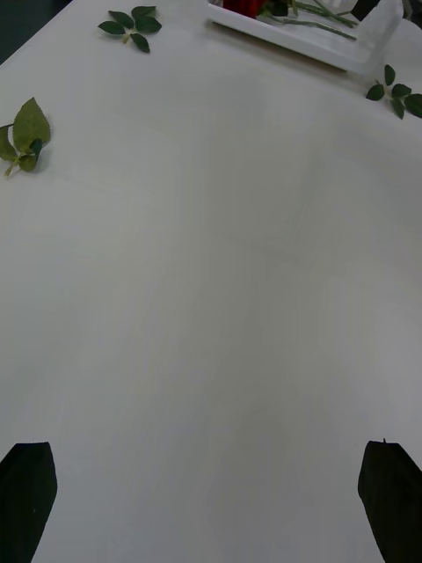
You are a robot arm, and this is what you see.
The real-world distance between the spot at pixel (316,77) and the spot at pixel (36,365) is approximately 68.7 cm.
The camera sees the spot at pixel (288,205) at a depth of 48.5 cm.
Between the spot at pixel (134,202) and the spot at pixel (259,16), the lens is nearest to the spot at pixel (134,202).
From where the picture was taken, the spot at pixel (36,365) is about 32.1 cm away.
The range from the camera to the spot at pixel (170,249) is 40.9 cm.
